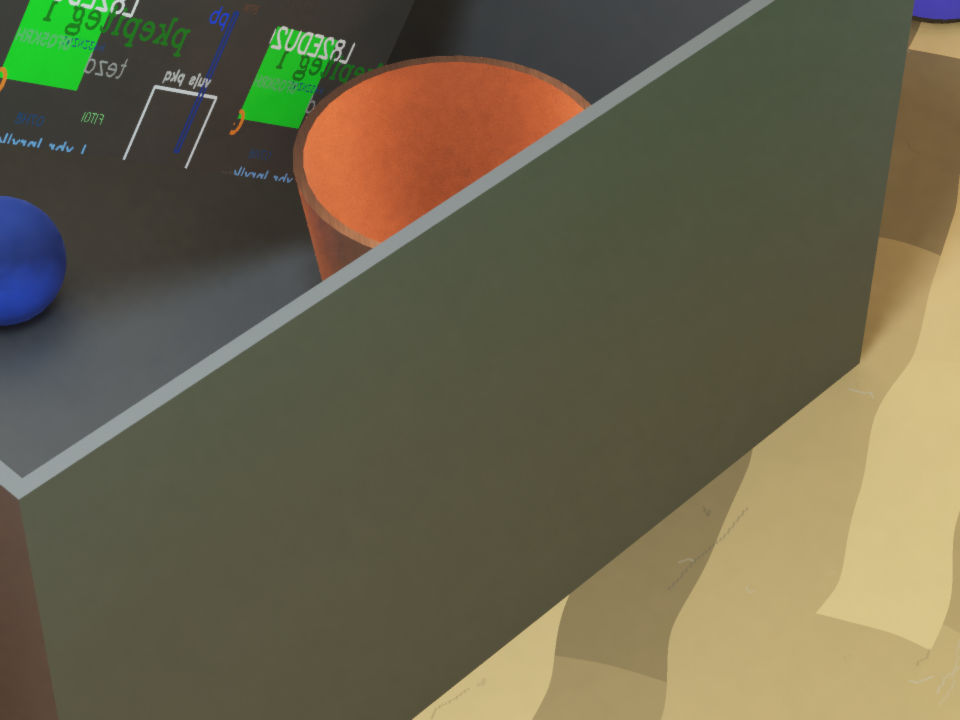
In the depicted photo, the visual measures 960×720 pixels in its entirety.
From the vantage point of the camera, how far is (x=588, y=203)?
615 millimetres

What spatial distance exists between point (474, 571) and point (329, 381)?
11.3 centimetres

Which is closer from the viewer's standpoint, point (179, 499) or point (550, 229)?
point (179, 499)

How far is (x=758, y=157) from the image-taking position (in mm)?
667

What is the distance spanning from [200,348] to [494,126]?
0.12 meters

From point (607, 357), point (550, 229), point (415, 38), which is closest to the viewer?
point (550, 229)

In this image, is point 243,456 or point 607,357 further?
point 607,357

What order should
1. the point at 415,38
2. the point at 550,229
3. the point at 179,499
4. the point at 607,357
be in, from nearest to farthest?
the point at 179,499
the point at 550,229
the point at 607,357
the point at 415,38

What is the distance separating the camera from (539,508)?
0.68 meters

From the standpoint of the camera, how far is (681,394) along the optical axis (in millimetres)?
704

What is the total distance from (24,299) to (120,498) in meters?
0.25

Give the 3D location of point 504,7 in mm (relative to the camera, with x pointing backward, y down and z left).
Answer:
(-814, -113, -8)

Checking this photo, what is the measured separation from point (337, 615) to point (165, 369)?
0.563 feet

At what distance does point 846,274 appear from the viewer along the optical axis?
29.28 inches

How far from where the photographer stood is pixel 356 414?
1.925 ft

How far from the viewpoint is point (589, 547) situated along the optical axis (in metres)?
0.71

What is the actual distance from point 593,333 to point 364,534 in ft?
0.27

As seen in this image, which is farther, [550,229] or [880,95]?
[880,95]

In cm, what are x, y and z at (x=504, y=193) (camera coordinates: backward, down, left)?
(-58.6, -3.8, -0.6)

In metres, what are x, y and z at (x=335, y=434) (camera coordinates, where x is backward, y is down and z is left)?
(-0.585, 0.017, 0.033)

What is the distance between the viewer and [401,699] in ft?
2.21

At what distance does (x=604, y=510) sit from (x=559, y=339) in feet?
0.27

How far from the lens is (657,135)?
62.3 cm
